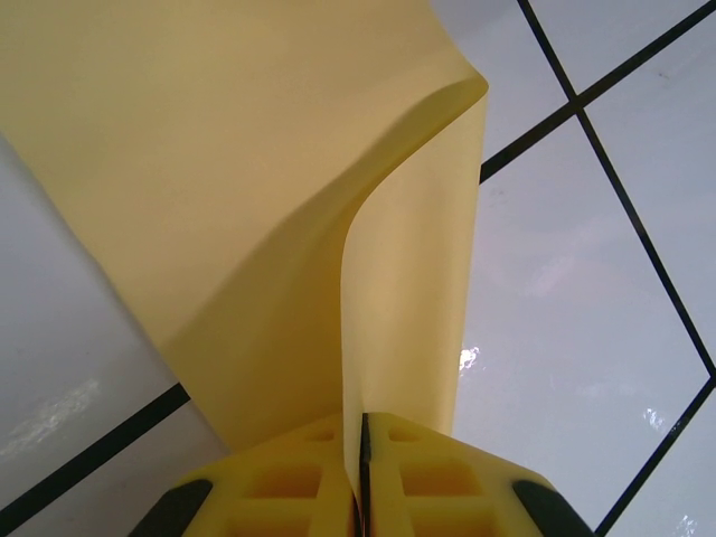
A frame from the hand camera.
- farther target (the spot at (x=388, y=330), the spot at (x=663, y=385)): The spot at (x=663, y=385)
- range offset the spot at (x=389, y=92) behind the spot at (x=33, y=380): 1.2 inches
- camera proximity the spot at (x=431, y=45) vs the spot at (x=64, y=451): The spot at (x=64, y=451)
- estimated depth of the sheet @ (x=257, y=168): 3.6 inches
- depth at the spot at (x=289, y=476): 2.8 inches
